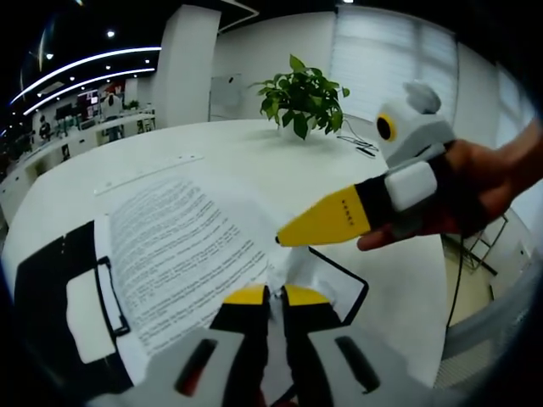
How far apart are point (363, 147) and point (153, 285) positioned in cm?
107.3

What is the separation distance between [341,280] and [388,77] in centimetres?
240.9

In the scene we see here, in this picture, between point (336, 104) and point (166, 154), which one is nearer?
point (166, 154)

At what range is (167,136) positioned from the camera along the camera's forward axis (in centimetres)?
61.2

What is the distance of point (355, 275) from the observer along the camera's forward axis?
0.172 m

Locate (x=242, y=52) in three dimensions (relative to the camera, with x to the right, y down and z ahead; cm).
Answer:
(-57.1, -272.4, 234.3)

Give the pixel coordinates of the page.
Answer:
[187,247]

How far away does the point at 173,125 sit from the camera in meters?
2.180

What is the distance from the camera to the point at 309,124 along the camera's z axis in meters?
0.673

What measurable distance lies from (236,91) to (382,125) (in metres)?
3.188

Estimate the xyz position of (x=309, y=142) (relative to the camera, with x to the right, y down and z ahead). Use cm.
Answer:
(15.2, -26.1, 72.8)

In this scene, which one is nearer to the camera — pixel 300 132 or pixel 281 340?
pixel 281 340

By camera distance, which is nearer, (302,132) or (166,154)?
(166,154)

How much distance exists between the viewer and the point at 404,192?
8.2 cm

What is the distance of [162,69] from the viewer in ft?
5.594

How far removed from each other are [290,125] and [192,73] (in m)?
2.416

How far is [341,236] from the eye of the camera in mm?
109

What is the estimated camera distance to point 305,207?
11.15 inches
